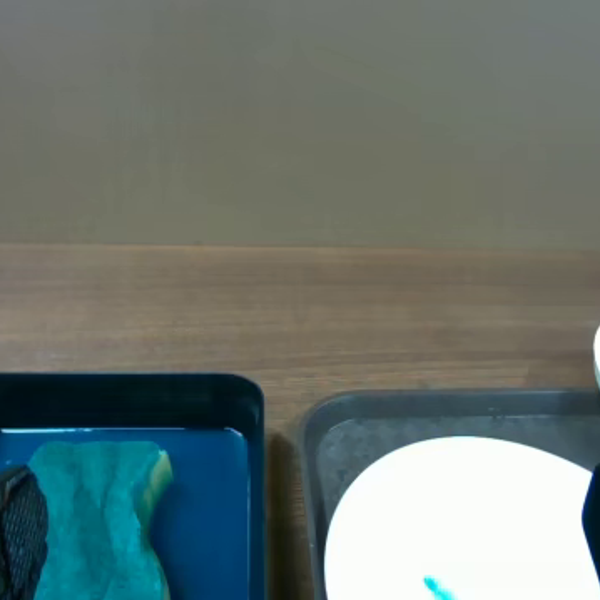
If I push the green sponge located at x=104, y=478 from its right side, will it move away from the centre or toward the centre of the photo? away from the centre
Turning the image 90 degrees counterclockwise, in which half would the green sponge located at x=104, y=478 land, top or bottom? bottom
